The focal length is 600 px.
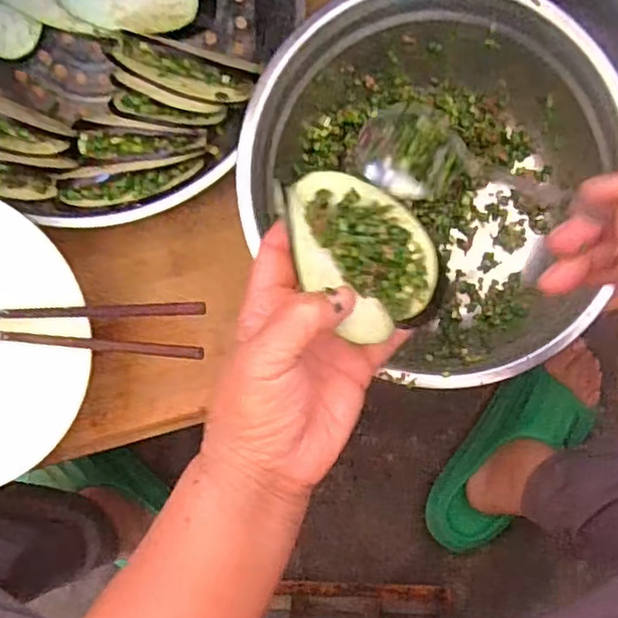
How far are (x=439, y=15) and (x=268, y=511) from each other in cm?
32.3

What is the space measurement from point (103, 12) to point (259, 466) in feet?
1.150

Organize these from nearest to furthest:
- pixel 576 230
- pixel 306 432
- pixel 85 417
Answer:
1. pixel 576 230
2. pixel 306 432
3. pixel 85 417

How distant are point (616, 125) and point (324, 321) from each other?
23.9 centimetres

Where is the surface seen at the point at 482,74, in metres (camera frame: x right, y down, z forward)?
(0.132, -0.169, 0.463)

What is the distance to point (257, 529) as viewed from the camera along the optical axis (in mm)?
292

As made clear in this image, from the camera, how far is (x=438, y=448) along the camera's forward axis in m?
0.699

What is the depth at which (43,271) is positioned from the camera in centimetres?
41.7

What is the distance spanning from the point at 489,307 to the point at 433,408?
0.960ft

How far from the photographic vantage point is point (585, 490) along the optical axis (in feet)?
1.516

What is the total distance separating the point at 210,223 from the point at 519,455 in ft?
1.249

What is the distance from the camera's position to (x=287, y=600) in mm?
672

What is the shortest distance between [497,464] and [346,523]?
8.17 inches

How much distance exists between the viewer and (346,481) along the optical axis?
715 millimetres

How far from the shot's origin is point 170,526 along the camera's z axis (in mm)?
293

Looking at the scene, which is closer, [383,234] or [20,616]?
[383,234]

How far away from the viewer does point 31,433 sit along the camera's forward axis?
407 mm

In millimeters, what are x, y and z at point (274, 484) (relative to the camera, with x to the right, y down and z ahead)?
(-16, 89, 296)

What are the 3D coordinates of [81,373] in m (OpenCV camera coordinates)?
(-0.141, 0.045, 0.405)

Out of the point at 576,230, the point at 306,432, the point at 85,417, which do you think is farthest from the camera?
the point at 85,417

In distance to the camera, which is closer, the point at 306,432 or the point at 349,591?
the point at 306,432

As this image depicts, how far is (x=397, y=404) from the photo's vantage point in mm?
718

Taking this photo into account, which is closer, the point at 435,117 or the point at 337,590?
the point at 435,117
